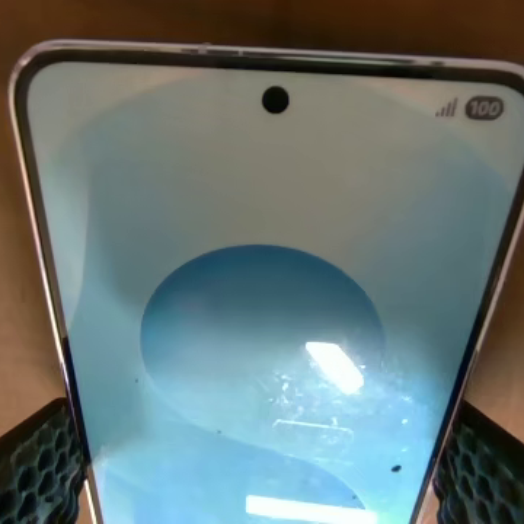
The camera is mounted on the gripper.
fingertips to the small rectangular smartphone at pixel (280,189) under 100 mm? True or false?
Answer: true
